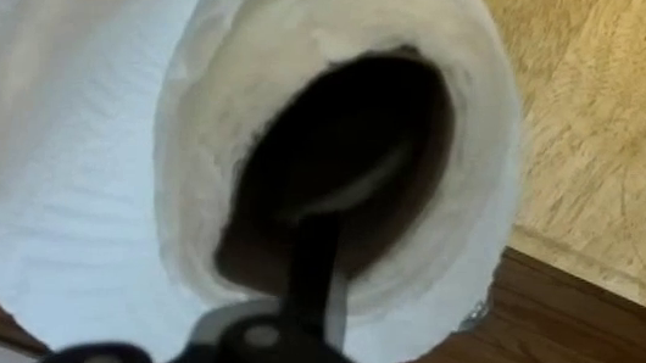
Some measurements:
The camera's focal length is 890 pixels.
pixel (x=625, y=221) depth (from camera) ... 49 centimeters
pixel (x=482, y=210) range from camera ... 16 centimeters
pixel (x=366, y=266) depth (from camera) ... 17 centimeters
